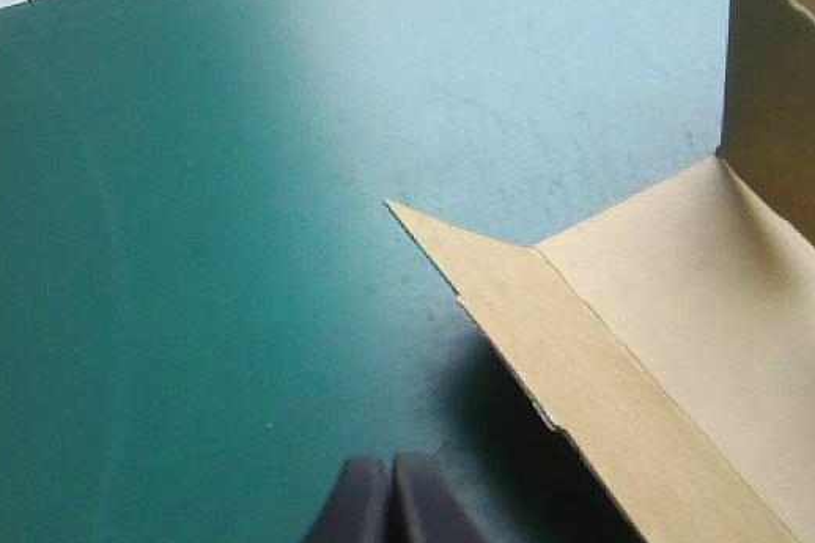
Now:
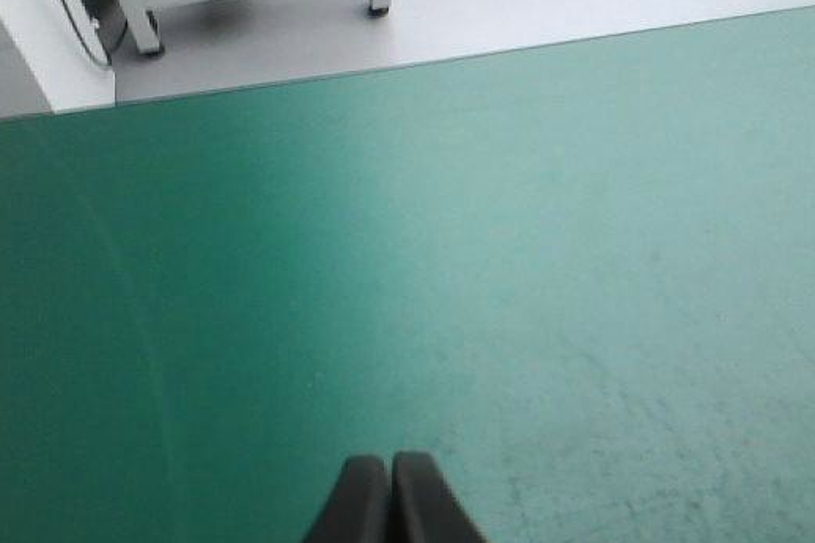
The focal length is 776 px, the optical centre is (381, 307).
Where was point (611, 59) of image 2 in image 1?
out of view
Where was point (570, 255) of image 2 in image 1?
[453, 36]
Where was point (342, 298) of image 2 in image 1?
[257, 96]
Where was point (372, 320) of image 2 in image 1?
[283, 106]
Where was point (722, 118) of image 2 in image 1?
out of view
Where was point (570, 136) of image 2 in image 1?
out of view
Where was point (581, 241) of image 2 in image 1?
[462, 25]
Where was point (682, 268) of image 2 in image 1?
[549, 28]
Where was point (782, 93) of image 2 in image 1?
out of view
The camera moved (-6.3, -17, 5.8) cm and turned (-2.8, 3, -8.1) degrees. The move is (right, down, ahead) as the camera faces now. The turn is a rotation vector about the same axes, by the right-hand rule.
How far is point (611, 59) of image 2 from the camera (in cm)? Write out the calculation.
Same point in image 1: out of view, so can't triangulate
Depth ≈ 56.0 cm
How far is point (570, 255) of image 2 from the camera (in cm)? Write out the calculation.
Same point in image 1: (453, 36)
Lens distortion: small
Without the rotation = (453, 36) rotated by (2.8, -3, 8.1) degrees = (454, 4)
Parallax in y = 4 - 255 = -251 px
Pixels from centre = 4 - 307 = -303 px
Depth = (focal length · move down - pixels from centre · move ahead) / parallax = (776 · (-17) - (-303) · 5.8) / (-251) = (-13192 - (-1757.4)) / (-251) = -11434.6 / (-251) = 45.6 cm
